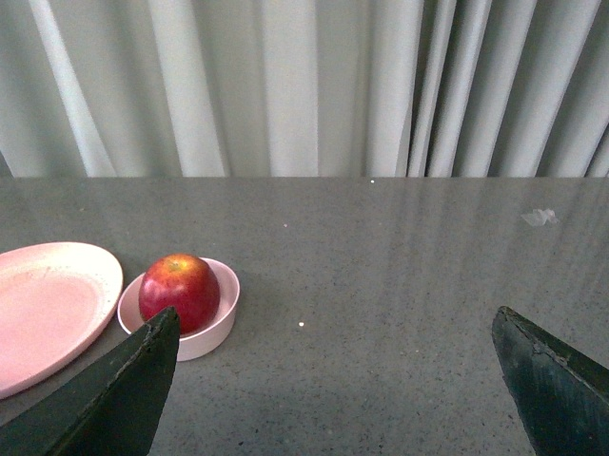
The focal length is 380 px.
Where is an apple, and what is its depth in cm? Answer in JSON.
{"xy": [181, 280], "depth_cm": 35.5}
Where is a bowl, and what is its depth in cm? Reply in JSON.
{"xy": [197, 344], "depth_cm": 35.8}
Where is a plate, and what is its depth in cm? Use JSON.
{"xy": [60, 287], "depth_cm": 45.5}
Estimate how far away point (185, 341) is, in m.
0.347
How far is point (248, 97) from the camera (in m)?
0.660
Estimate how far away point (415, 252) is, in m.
0.521
